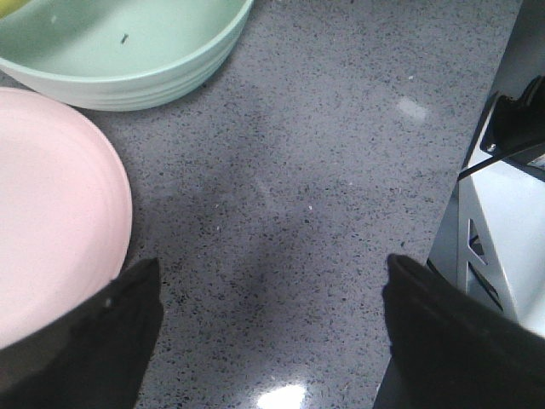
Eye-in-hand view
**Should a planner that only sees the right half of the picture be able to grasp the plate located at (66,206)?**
no

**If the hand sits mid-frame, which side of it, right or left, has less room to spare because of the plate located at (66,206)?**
left

